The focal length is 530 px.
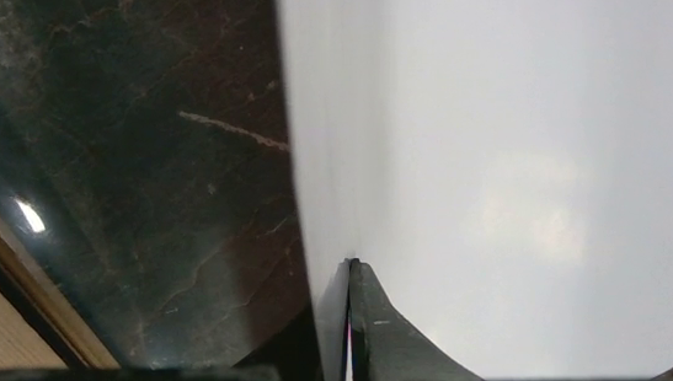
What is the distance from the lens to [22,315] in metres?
0.127

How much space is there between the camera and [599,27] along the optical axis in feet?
0.634

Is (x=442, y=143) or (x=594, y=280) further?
(x=594, y=280)

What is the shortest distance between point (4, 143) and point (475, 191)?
0.158 metres

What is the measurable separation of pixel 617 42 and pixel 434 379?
0.178 m

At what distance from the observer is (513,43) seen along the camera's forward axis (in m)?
0.185

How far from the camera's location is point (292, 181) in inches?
7.05

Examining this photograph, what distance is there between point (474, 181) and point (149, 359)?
137 mm

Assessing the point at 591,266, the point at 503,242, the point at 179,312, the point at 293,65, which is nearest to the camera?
the point at 293,65

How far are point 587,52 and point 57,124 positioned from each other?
17.9 cm

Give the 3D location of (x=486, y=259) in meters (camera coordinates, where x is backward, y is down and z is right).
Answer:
(-0.230, 0.031, 0.066)

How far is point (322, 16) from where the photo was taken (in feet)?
0.520

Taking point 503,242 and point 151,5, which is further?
point 503,242

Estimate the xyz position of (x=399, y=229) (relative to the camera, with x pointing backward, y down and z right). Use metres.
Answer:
(-0.205, 0.015, 0.024)

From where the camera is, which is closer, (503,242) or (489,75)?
(489,75)

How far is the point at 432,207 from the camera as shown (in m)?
0.207

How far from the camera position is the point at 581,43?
0.637 feet

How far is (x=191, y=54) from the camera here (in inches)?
5.89

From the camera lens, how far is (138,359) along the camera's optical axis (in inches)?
7.35

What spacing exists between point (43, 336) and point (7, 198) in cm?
4.2

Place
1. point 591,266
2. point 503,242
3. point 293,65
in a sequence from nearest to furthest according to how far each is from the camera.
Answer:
point 293,65 < point 503,242 < point 591,266

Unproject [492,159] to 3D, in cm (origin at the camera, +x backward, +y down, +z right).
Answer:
(-20.6, -1.2, 6.1)

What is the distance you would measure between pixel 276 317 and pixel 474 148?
0.324ft
